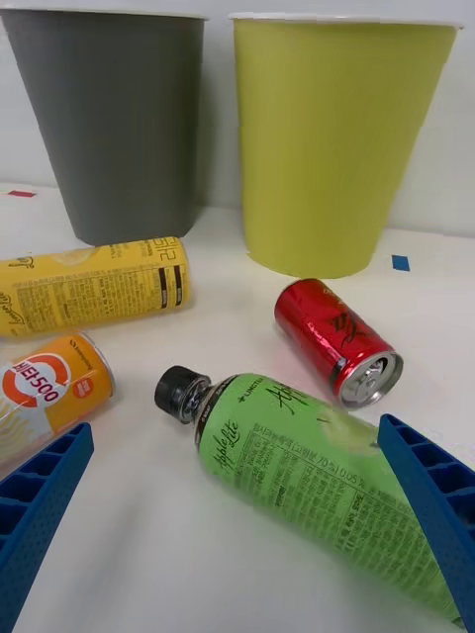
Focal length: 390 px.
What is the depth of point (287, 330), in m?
0.32
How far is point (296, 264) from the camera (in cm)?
42.0
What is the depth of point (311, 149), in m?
0.34
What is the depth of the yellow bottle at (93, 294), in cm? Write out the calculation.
Actual span ≈ 6.6 cm
Opposite edges: (87, 249), (97, 324)
Span in pixels = sqrt((97 - 87)^2 + (324 - 249)^2) = 76 px
Depth = focal length * actual span / span in pixels = 390 * 6.6 / 76 = 33.9 cm
